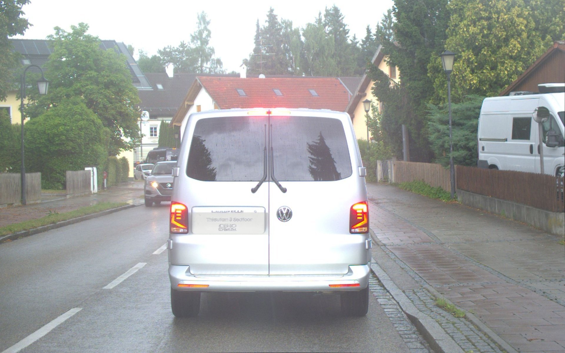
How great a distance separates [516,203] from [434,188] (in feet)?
42.1

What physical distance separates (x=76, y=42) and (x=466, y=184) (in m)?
31.8

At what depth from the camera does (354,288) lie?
8.67 metres

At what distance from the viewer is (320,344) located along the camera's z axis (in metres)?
8.53

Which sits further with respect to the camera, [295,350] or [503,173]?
[503,173]

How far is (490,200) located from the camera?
2450 cm

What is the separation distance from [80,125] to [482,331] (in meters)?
41.8

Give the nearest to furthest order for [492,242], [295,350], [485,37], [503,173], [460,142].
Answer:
[295,350] → [492,242] → [503,173] → [460,142] → [485,37]

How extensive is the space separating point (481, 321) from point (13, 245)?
1174cm

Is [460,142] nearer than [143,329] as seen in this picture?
No

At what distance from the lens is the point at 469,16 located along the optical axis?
3307 centimetres

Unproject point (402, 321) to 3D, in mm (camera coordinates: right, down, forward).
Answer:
(1043, 1263, 8618)

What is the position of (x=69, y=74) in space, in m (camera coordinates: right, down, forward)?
(-11.69, -5.44, 55.82)

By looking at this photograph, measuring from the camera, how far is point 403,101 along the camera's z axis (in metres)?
36.1

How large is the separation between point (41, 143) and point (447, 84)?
75.1 feet

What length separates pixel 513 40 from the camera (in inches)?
1218

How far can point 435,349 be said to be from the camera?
320 inches

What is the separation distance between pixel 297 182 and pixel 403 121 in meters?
34.9

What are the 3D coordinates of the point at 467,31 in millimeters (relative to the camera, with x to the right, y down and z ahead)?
(5794, -4358, 31281)

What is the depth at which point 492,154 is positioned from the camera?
25632 millimetres

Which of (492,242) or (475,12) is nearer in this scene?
(492,242)

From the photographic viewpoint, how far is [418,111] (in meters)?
36.2

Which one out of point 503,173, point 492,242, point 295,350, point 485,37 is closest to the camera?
point 295,350
